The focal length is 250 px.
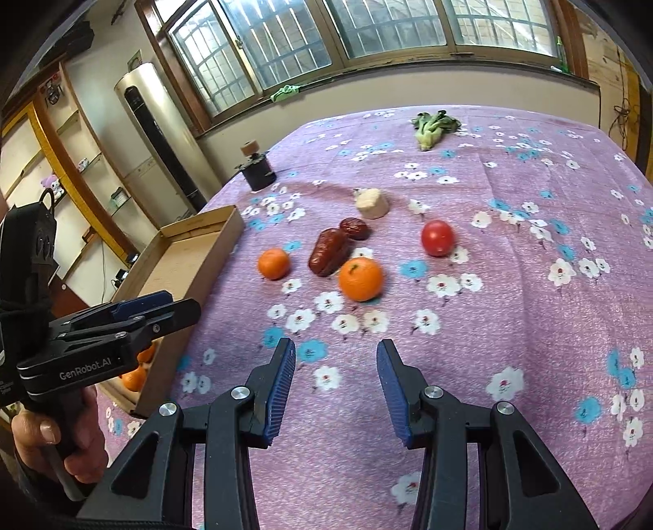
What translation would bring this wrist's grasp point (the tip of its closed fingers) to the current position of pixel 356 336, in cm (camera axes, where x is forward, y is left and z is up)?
(5.6, -1.7, -0.5)

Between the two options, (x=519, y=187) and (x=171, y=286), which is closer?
(x=519, y=187)

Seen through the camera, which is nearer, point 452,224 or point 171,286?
point 452,224

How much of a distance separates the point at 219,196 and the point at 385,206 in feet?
1.28

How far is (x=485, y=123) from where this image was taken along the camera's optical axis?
0.37m

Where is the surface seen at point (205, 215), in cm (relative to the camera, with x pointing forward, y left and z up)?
(35.7, 20.5, 10.4)

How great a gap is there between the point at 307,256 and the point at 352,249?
49 millimetres

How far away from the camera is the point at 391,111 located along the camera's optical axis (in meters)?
0.53

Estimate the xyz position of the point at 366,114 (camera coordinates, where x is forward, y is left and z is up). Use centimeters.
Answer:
(57.8, -9.3, 45.6)

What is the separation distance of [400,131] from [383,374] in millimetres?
483

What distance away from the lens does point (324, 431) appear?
0.14 meters

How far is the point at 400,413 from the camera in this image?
0.244 ft

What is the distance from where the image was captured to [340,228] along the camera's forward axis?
257mm

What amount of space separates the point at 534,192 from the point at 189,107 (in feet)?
7.53

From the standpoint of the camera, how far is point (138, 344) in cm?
10.4

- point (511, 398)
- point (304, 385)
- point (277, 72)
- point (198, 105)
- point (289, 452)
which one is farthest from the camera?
point (198, 105)

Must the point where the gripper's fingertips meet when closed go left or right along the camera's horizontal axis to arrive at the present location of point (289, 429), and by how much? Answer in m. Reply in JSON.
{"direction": "left", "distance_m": 0.031}

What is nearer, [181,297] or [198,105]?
[181,297]

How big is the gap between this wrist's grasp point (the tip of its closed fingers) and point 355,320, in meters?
0.07

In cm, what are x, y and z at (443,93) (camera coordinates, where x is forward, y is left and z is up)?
(87.5, -53.6, 90.7)

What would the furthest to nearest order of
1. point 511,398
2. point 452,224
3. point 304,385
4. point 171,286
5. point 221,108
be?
point 221,108
point 171,286
point 452,224
point 304,385
point 511,398

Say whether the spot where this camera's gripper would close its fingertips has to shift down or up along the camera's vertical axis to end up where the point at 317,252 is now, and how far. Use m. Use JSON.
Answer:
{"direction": "up", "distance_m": 0.062}

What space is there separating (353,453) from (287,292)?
15.7cm

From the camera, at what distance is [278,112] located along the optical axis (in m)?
1.32

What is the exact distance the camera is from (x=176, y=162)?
147.8cm

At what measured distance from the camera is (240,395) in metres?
0.07

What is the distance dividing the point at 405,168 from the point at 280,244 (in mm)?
203
